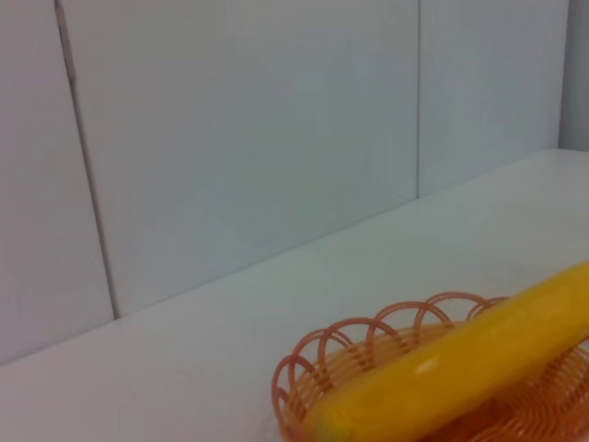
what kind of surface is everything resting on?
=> it's a plain white surface, like a tabletop or counter.
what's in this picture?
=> a long yellow object sits over an orange-brown woven basket on a white surface, with pale wall panels behind it.
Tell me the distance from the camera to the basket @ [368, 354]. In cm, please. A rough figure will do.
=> approx. 31 cm
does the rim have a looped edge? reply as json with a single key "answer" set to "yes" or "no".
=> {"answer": "yes"}
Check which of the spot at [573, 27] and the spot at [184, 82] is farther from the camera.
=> the spot at [573, 27]
